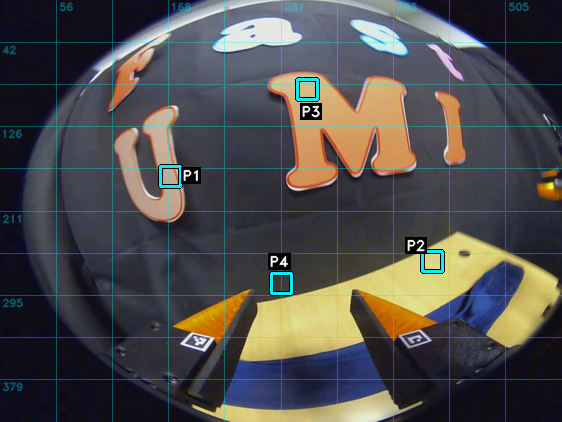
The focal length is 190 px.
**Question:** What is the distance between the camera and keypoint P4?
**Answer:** That's 536 mm.

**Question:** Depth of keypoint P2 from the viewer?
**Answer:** Maybe 508 mm.

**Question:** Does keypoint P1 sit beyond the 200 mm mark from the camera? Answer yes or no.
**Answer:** Yes.

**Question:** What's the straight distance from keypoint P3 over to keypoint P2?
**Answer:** I'd say 748 mm.

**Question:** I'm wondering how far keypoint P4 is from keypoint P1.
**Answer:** I get 455 mm.

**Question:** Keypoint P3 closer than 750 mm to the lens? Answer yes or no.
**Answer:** Yes.

